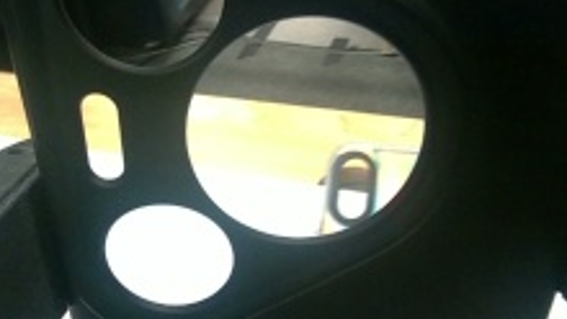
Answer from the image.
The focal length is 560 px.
Q: Where along the depth axis is pixel 369,63, counting from the camera? Roughly is fine.
A: 164 cm.
Q: how far away is pixel 457,129 from the camera in this shot
Roughly is fine.
A: 8 cm.
Q: Looking at this photo, what's the depth of the black phone case at pixel 341,183? Roughly is fine.
A: 25 cm.
Q: Tell me which of pixel 192,255 and pixel 563,57 is more distant from the lens.
A: Pixel 192,255.
Q: What distance separates pixel 109,196 from the camera? Roughly is fine.
A: 8 cm.
